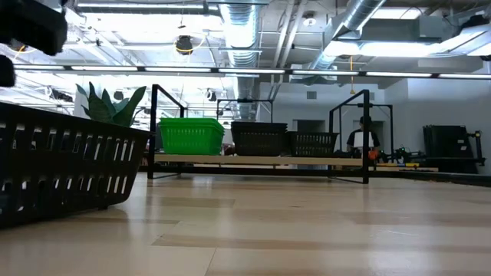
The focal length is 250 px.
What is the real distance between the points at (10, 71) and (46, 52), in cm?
5.4
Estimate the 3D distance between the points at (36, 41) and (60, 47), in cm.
2.6
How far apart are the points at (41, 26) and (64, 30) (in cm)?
2.8
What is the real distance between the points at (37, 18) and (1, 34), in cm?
5.2
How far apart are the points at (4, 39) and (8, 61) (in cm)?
3.3
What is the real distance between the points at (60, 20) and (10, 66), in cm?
9.3
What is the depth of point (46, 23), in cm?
28.4
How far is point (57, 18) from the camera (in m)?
0.295
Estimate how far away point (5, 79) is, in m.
0.335
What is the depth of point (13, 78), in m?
0.329
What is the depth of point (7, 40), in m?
0.298
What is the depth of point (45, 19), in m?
0.285
